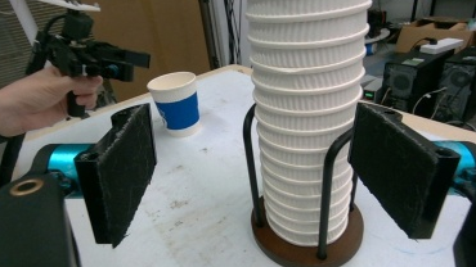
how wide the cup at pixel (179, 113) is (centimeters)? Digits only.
6.4
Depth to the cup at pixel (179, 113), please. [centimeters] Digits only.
44.8
